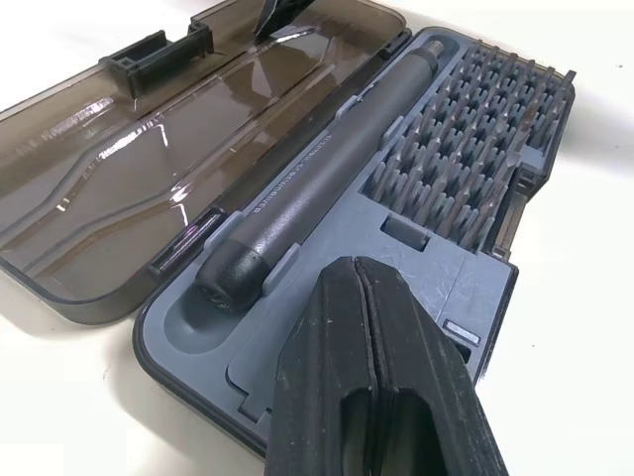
Give me the depth of the grey driver handle seen at (317, 169). Give it in mm.
Answer:
127
From this vantage point, how far off is the point at (328, 115) in mm?
Answer:
145
The grey driver handle seen at (317, 169) and the point at (482, 207): distance in mm?
Answer:
60
Is the point at (61, 207) at a shallower depth than the point at (280, 57)? Return a boolean.
Answer:
True
Out of the point at (333, 273) and the point at (332, 142), which one is the farther away?
Answer:
point at (332, 142)
how far away is the point at (333, 273) from the point at (61, 207)
Give it in mm.
Answer:
94
Range to the point at (482, 207) in mm?
Answer:
137
